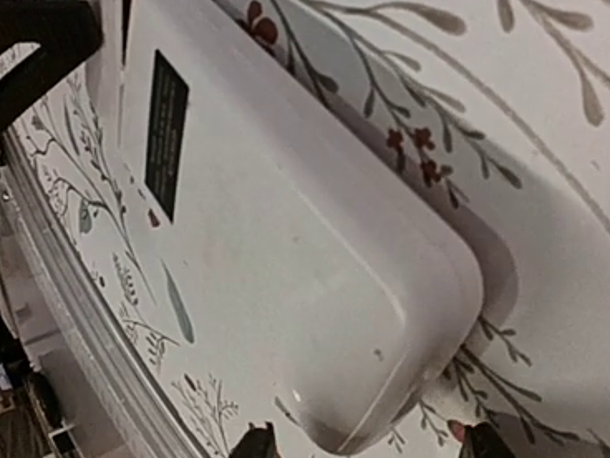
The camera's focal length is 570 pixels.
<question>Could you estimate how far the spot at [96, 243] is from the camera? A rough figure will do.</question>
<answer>0.26 metres</answer>
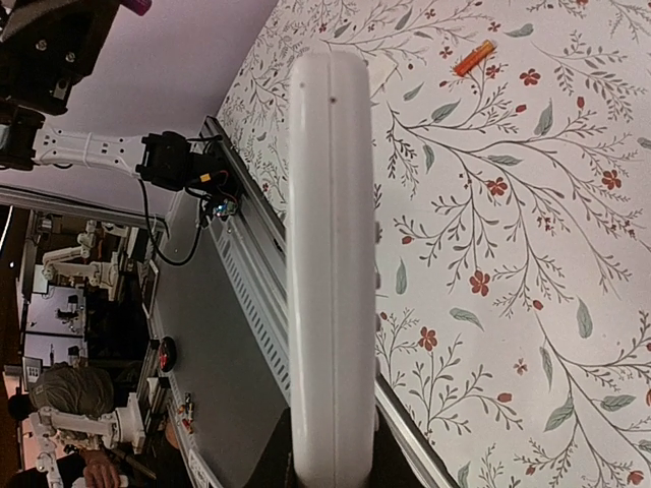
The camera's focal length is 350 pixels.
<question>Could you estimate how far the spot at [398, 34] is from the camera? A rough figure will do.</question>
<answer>0.33 metres</answer>
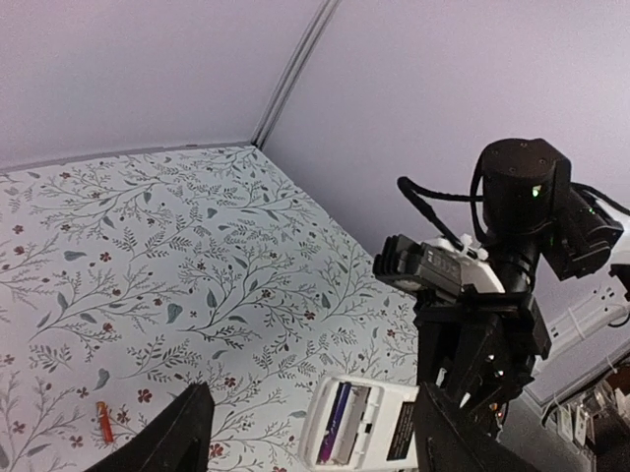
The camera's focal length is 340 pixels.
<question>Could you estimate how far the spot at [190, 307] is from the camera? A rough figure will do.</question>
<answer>0.42 metres</answer>
